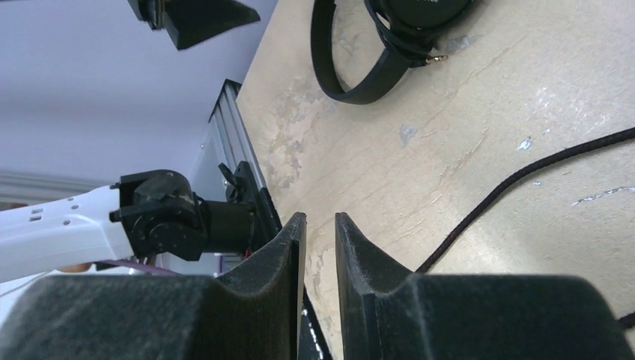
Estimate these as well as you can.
pixel (187, 174) distance from viewpoint - 686 mm
farther from lens, pixel (555, 124) or pixel (472, 94) - pixel (472, 94)
depth reading for pixel (182, 40) - 267 mm
distance from camera to pixel (250, 180) - 440 mm
est. distance pixel (182, 40) to pixel (555, 124) - 272 mm
